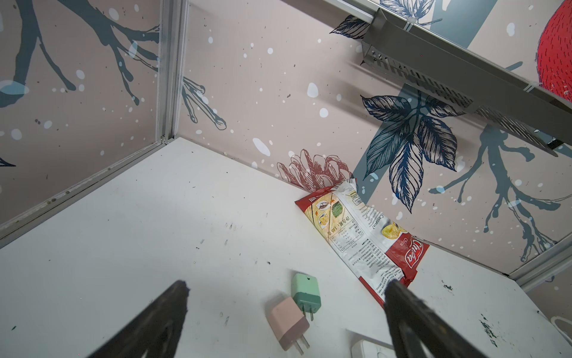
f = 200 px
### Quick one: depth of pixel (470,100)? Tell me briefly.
Its depth is about 33.5 cm.

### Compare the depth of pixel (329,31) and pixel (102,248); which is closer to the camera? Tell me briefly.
Going with pixel (102,248).

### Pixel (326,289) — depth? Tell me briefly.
Around 36.3 cm.

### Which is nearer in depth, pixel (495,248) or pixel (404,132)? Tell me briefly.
Pixel (404,132).

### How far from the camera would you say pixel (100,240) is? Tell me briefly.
28.8 cm.

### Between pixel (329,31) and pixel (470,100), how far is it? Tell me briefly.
I get 30.5 cm.

